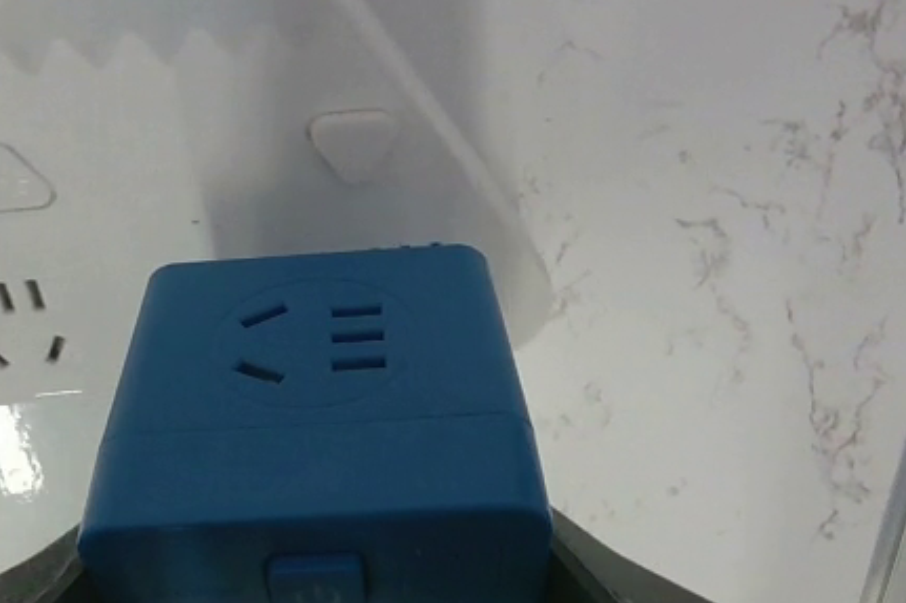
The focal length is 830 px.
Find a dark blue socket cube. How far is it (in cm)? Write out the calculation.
Pixel: (316, 528)
Opposite edges: (87, 507), (543, 487)
Apparent size = sqrt((543 - 87)^2 + (507 - 487)^2) = 456 px
Real size ≈ 5.7 cm
Distance = focal length * real size / apparent size = 830 * 5.7 / 456 = 10.4 cm
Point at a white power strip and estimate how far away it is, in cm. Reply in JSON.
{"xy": [190, 93], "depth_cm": 14.7}
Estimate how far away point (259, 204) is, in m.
0.161
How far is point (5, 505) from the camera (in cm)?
23.3
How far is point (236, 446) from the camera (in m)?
0.107
